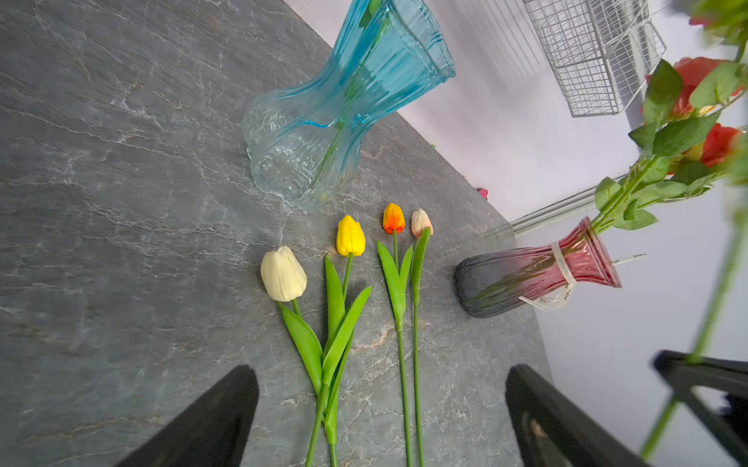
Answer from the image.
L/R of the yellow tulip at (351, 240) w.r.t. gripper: left
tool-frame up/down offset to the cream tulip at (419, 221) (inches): 4 down
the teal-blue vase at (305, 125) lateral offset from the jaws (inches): 2 to the left
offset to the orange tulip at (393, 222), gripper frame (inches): 1 to the right, then 3 down, then 11 forward
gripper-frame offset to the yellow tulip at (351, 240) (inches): 1 to the left, then 2 down, then 8 forward
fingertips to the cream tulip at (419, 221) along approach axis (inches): 13
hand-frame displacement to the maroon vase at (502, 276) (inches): 8 to the right, then 7 down, then 11 forward
